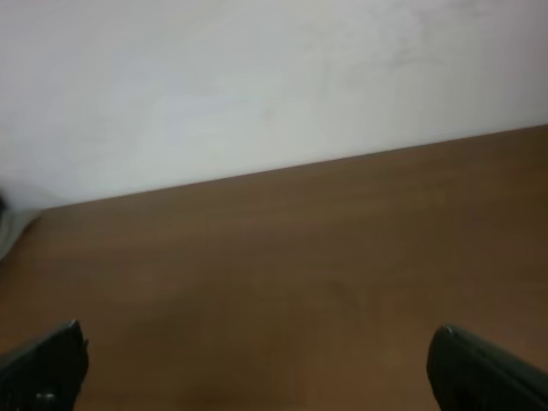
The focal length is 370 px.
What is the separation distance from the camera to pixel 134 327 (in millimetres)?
420

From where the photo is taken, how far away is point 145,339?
40.3 cm

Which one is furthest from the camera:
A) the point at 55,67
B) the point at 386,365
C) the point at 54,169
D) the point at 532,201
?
the point at 54,169

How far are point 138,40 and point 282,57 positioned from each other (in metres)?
0.204

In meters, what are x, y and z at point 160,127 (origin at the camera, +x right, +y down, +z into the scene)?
(-0.184, -0.126, 0.589)

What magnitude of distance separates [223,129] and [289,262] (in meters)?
0.254

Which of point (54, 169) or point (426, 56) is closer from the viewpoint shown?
point (426, 56)

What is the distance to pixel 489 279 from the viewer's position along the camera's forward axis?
14.56 inches

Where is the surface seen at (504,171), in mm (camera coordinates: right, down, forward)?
(298, -44, 491)

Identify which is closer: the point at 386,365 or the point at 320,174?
the point at 386,365

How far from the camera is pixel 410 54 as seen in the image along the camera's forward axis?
506 mm

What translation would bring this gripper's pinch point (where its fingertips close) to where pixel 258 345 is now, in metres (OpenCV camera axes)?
(-0.011, 0.104, 0.273)

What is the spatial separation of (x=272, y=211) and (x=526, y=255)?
30.2 centimetres

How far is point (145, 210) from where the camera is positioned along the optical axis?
0.617m

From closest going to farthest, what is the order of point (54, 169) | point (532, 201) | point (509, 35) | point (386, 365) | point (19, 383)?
1. point (19, 383)
2. point (386, 365)
3. point (532, 201)
4. point (509, 35)
5. point (54, 169)

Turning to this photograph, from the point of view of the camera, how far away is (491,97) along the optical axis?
53.4 cm

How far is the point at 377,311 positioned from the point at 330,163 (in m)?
0.286

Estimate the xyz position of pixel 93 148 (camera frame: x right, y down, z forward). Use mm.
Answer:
(-311, -97, 621)

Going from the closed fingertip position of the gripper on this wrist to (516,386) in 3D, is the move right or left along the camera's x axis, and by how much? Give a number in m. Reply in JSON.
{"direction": "right", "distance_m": 0.047}

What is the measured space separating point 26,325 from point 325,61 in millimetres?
532

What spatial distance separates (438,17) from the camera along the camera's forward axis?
0.477m

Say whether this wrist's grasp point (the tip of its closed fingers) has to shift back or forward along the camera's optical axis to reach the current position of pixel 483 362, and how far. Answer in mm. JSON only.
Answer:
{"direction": "back", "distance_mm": 19}

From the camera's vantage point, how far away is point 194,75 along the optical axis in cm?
53.8

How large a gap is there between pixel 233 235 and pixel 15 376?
447mm

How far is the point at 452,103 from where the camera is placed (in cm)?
54.3

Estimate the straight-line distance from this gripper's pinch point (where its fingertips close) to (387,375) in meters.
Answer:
0.268

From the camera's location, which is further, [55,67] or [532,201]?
[55,67]
